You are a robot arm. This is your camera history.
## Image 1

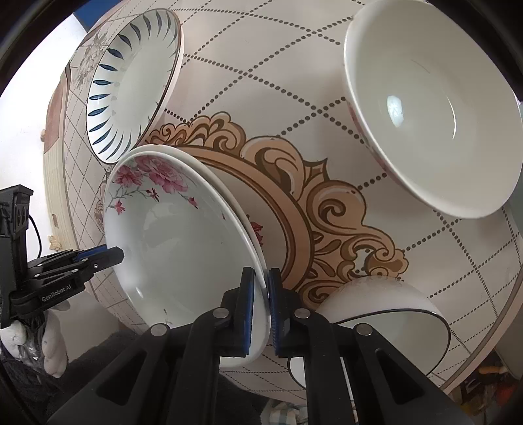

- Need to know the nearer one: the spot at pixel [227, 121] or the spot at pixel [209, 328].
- The spot at pixel [209, 328].
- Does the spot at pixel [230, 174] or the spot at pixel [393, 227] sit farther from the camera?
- The spot at pixel [230, 174].
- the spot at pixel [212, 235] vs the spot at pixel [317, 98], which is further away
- The spot at pixel [212, 235].
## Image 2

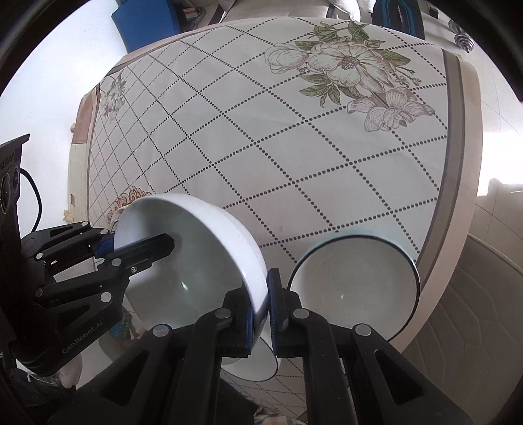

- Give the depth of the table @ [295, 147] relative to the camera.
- About 19.5 centimeters.
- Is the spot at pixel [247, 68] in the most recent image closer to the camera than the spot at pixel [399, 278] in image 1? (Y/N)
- N.
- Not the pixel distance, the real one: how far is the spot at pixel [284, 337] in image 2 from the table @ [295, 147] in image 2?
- About 17.7 centimeters.
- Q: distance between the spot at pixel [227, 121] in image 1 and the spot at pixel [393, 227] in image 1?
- About 14.3 centimeters.
